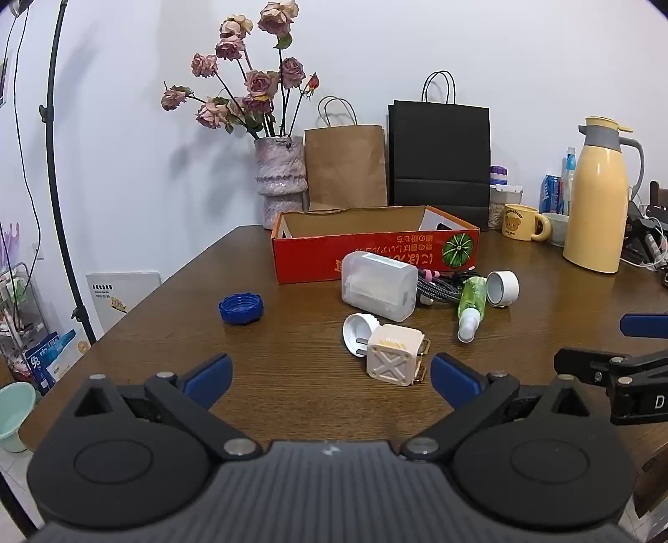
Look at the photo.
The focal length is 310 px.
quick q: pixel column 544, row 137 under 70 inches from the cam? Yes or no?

Yes

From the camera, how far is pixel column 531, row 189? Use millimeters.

817 millimeters

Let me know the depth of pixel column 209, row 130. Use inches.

32.3 inches

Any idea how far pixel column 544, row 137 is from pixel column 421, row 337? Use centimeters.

92.0 centimeters

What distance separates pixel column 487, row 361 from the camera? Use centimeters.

27.6 centimeters

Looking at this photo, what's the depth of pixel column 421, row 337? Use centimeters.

25.3 centimeters

